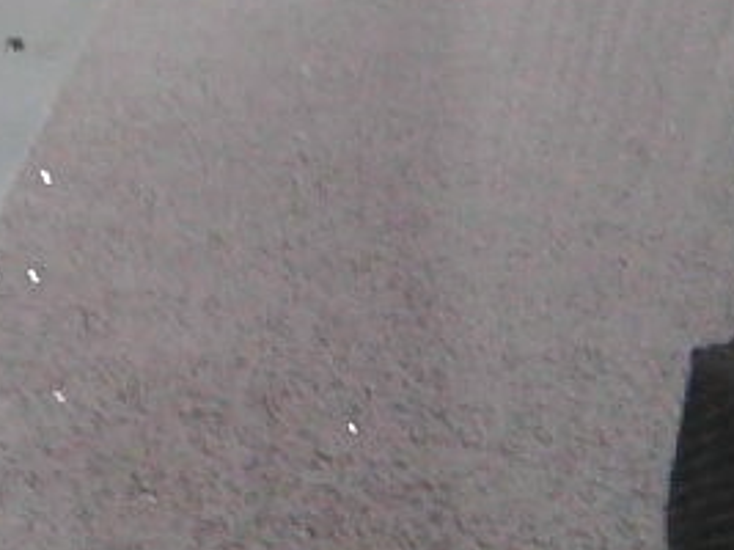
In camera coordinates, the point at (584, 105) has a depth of 1.038m.
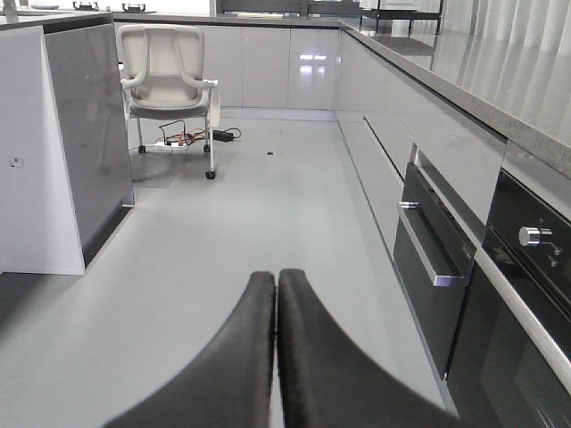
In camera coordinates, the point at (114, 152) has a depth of 1.988m.
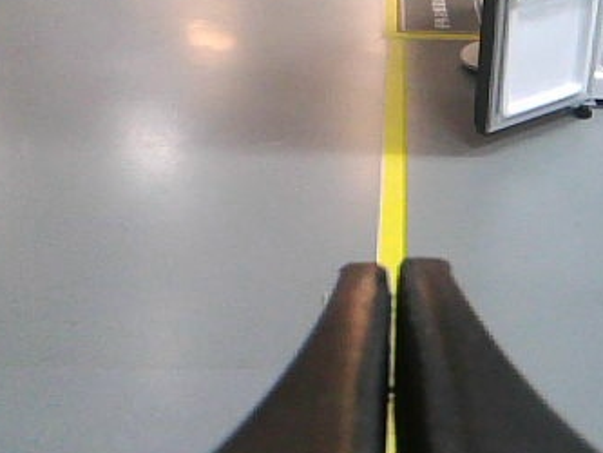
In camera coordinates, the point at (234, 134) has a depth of 2.227m.
